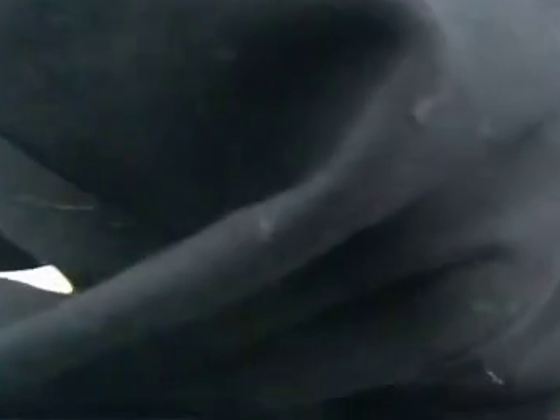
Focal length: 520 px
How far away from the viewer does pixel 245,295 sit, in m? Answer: Looks like 0.053 m.
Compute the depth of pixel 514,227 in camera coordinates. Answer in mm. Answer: Approximately 51 mm.
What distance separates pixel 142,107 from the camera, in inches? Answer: Approximately 2.2 in.
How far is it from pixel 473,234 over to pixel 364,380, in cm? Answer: Roughly 1.9 cm.
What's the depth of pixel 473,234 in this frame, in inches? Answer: The camera is 2.0 in from pixel 473,234.
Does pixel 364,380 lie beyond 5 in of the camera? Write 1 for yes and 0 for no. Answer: 0
